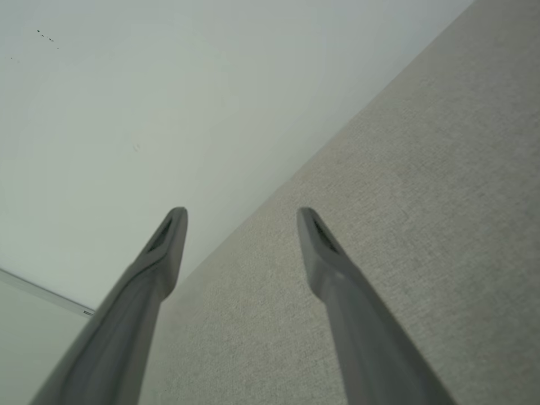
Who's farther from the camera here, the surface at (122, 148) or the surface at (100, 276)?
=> surface at (100, 276)
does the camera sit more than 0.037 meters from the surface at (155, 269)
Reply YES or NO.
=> YES.
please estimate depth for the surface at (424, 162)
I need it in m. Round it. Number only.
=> 0.25
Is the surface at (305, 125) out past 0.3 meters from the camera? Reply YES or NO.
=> YES.
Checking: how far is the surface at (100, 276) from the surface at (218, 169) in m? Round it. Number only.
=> 0.55
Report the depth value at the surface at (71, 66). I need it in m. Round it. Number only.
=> 0.50
